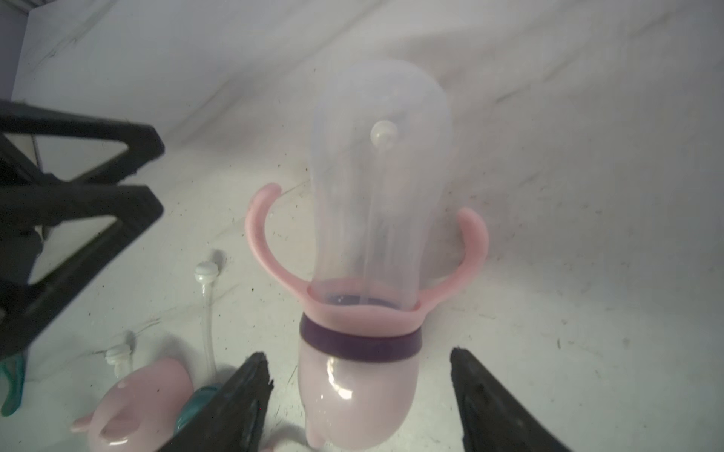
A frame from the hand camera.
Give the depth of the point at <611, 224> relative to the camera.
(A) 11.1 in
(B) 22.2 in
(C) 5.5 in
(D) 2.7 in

C

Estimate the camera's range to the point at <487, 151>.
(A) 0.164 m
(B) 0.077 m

A

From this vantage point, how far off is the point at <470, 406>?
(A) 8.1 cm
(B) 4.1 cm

A

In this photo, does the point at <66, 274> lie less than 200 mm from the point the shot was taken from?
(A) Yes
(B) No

A

